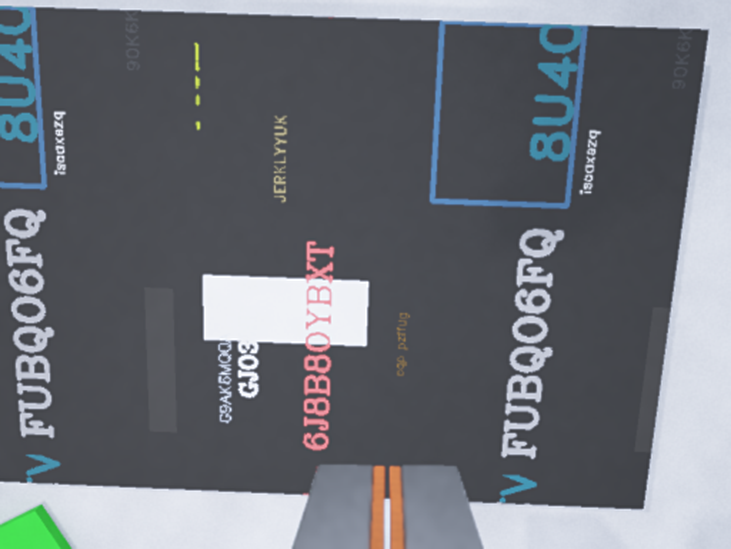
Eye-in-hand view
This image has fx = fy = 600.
What is the distance between the camera and the point at [232, 322]? Roughly is fine.
19 cm

How far back from the lens is the book at [339, 249]? Roughly is fine.
18 cm

I'd like the distance from the camera to the point at [67, 419]. Roughly is fine.
20 cm

Camera distance of the point at [14, 112]? Roughly is fine.
18 cm

Please report the distance between the lens and the point at [513, 83]. Roughly is fine.
17 cm

Please give distance of the book at [339, 249] from the point at [513, 125]. Roughly is fine.
6 cm

For the log: distance between the point at [400, 353] and the point at [232, 322]? Roughly is fine.
5 cm

